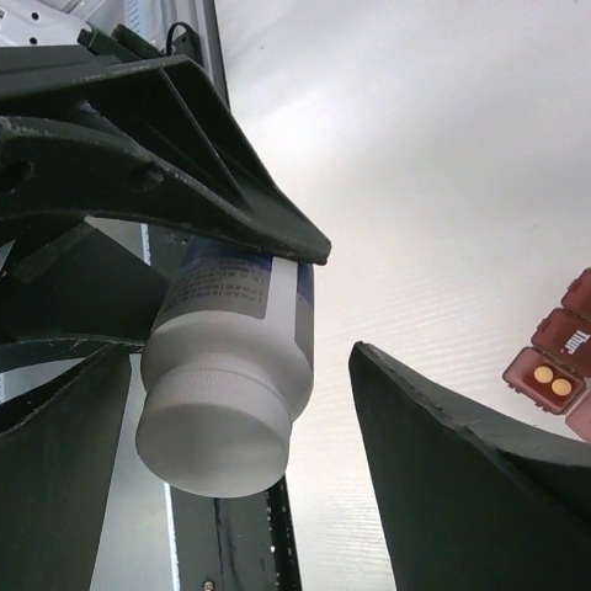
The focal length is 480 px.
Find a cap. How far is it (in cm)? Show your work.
Position in the image: (214, 431)
Endpoints: (142, 415), (288, 451)
Size in pixels = sqrt((288 - 142)^2 + (451 - 415)^2) = 150 px
Physical size ≈ 3.6 cm
Depth = focal length * physical size / size in pixels = 480 * 3.6 / 150 = 11.5 cm
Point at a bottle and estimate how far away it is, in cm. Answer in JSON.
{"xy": [228, 356], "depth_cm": 12.3}
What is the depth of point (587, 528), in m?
0.052
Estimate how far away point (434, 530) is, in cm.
8.6
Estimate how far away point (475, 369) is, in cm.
33.3
